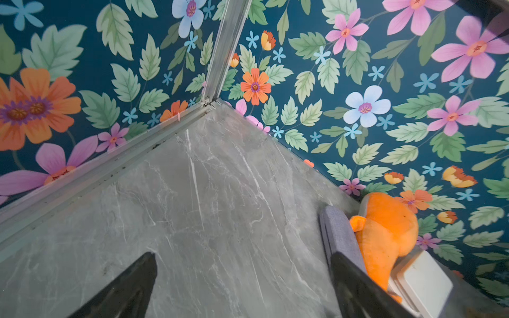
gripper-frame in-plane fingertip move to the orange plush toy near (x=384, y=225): Right 27.5 centimetres, down 18.1 centimetres.
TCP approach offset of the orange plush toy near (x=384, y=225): 19.6 centimetres.
